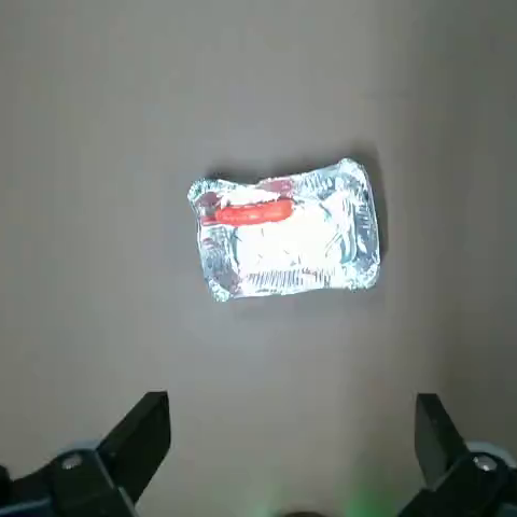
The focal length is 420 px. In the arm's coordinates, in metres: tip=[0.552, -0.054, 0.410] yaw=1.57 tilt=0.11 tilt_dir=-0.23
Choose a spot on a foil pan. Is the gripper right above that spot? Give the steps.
Foil pan: at (299, 232)
Where the gripper would land: (323, 234)
Gap right in the image ≈ -0.030 m
Gap up in the image ≈ 0.002 m
Image right, in the arm's axes = (cos(yaw), sin(yaw)) = (cos(1.57), sin(1.57)) = (0.001, 1.000)
Image up, in the arm's axes = (-sin(yaw), cos(yaw)) = (-1.000, 0.001)
Move = gap right × image right + gap up × image up = -0.030 × (0.001, 1.000) + 0.002 × (-1.000, 0.001) = (-0.002, -0.030) m
Goal = tip + move = (0.552, -0.054) + (-0.002, -0.030) = (0.550, -0.084) m
Length of the move = √((-0.002)² + (-0.030)²) = 0.030 m
Lined up (within 0.02 m)? 0.030 ≥ 0.02, so no
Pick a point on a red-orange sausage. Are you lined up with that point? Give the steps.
Red-orange sausage: at (274, 210)
Where the gripper would land: (323, 234)
Gap right in the image ≈ -0.061 m
Gap up in the image ≈ 0.030 m
Image right, in the arm's axes = (cos(yaw), sin(yaw)) = (cos(1.57), sin(1.57)) = (0.001, 1.000)
Image up, in the arm's axes = (-sin(yaw), cos(yaw)) = (-1.000, 0.001)
Move = gap right × image right + gap up × image up = -0.061 × (0.001, 1.000) + 0.030 × (-1.000, 0.001) = (-0.030, -0.061) m
Goal = tip + move = (0.552, -0.054) + (-0.030, -0.061) = (0.522, -0.115) m
Length of the move = √((-0.030)² + (-0.061)²) = 0.068 m
Lined up (within 0.02 m)? 0.068 ≥ 0.02, so no
